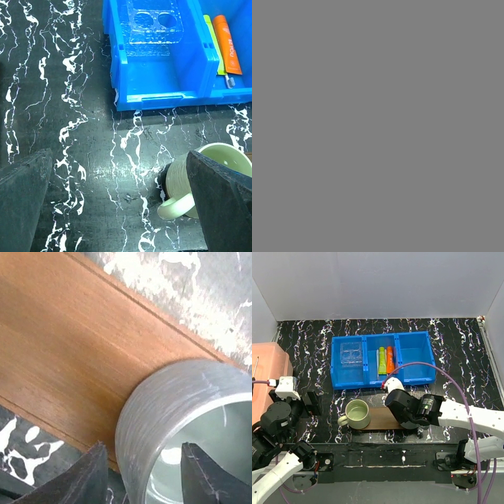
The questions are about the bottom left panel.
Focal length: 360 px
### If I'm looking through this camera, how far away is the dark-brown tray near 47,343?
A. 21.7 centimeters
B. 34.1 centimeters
A

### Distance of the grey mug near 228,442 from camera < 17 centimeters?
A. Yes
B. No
B

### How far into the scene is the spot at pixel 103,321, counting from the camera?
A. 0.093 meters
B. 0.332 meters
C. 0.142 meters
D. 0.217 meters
D

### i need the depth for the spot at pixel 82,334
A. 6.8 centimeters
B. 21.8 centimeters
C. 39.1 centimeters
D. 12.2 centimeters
B

